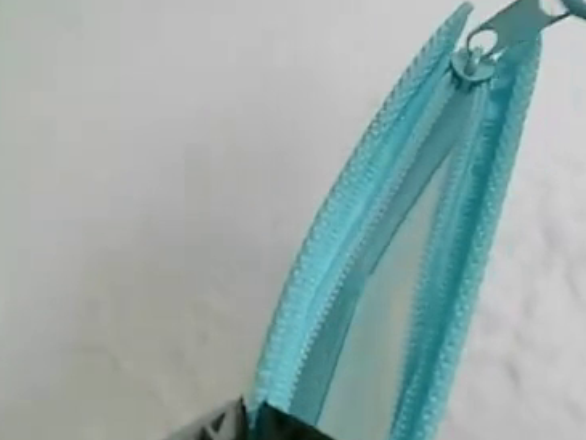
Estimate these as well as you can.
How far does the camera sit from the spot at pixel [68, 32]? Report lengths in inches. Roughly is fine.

Close to 17 in.

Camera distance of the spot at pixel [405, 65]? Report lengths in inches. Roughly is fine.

I'd say 15 in.

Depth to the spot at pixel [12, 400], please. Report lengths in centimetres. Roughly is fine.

34 cm, roughly.

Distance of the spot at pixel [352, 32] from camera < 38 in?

yes

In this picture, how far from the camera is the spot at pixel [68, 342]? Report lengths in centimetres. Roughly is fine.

35 cm or so.

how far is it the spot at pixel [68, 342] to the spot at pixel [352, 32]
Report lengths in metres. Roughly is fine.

Close to 0.22 m.

